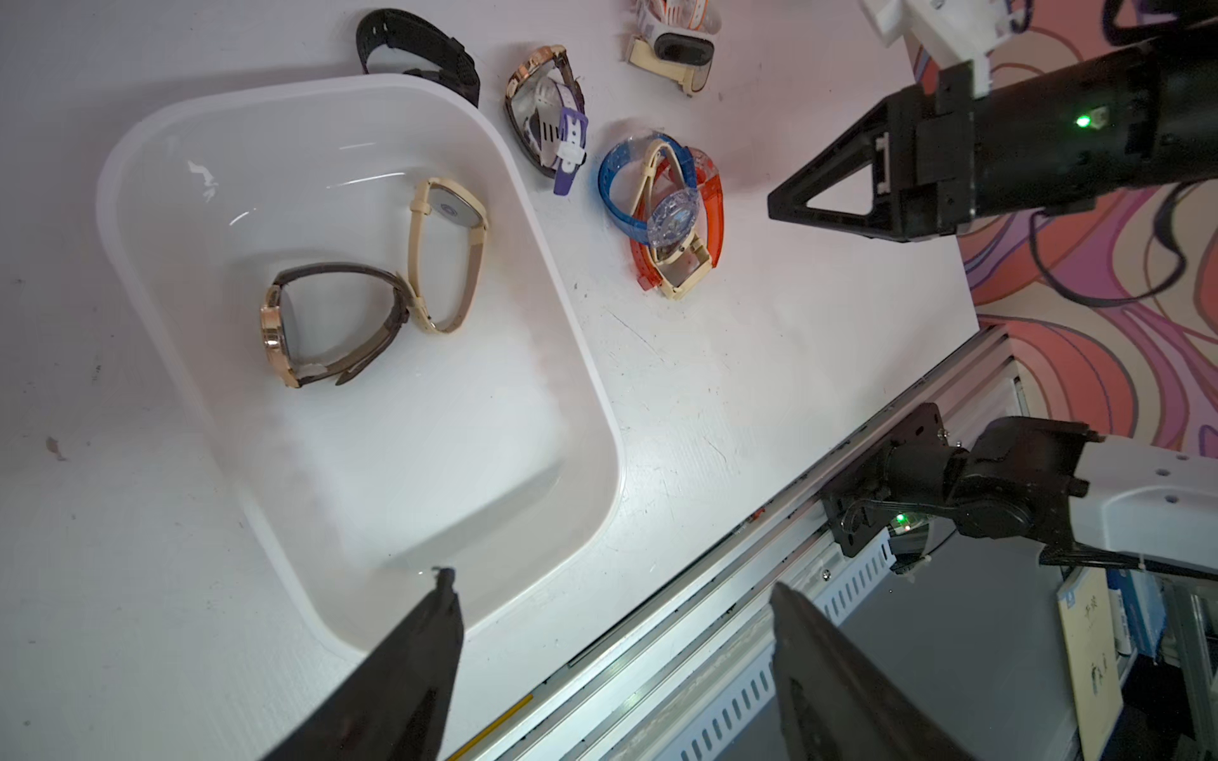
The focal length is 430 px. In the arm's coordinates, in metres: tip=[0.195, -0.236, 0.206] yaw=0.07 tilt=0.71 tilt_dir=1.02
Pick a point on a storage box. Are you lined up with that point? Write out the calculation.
Storage box: at (427, 462)
Spot straight below the gripper: (476, 488)
Gap right in the image ≈ -0.028 m
Gap up in the image ≈ 0.017 m
Image right, in the arm's axes = (cos(yaw), sin(yaw)) = (cos(0.07), sin(0.07)) = (0.998, 0.070)
Image up, in the arm's axes = (-sin(yaw), cos(yaw)) = (-0.070, 0.998)
Move = gap right × image right + gap up × image up = -0.028 × (0.998, 0.070) + 0.017 × (-0.070, 0.998) = (-0.029, 0.015) m
New position = tip + move = (0.195, -0.236) + (-0.029, 0.015) = (0.166, -0.221) m
Length of the move = √((-0.029)² + 0.015²) = 0.033 m
Lined up (within 0.02 m)? 0.033 ≥ 0.02, so no
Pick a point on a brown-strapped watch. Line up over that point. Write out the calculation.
Brown-strapped watch: at (330, 321)
Spot straight below the gripper: (476, 488)
Gap right in the image ≈ -0.081 m
Gap up in the image ≈ 0.092 m
Image right, in the arm's axes = (cos(yaw), sin(yaw)) = (cos(0.07), sin(0.07)) = (0.998, 0.070)
Image up, in the arm's axes = (-sin(yaw), cos(yaw)) = (-0.070, 0.998)
Move = gap right × image right + gap up × image up = -0.081 × (0.998, 0.070) + 0.092 × (-0.070, 0.998) = (-0.087, 0.086) m
New position = tip + move = (0.195, -0.236) + (-0.087, 0.086) = (0.108, -0.150) m
Length of the move = √((-0.087)² + 0.086²) = 0.122 m
Lined up to begin with (within 0.02 m)? 0.122 ≥ 0.02, so no
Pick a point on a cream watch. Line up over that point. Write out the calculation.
Cream watch: at (448, 251)
Spot straight below the gripper: (476, 488)
Gap right in the image ≈ -0.020 m
Gap up in the image ≈ 0.139 m
Image right, in the arm's axes = (cos(yaw), sin(yaw)) = (cos(0.07), sin(0.07)) = (0.998, 0.070)
Image up, in the arm's axes = (-sin(yaw), cos(yaw)) = (-0.070, 0.998)
Move = gap right × image right + gap up × image up = -0.020 × (0.998, 0.070) + 0.139 × (-0.070, 0.998) = (-0.030, 0.137) m
New position = tip + move = (0.195, -0.236) + (-0.030, 0.137) = (0.165, -0.099) m
Length of the move = √((-0.030)² + 0.137²) = 0.140 m
Lined up to begin with (within 0.02 m)? 0.140 ≥ 0.02, so no
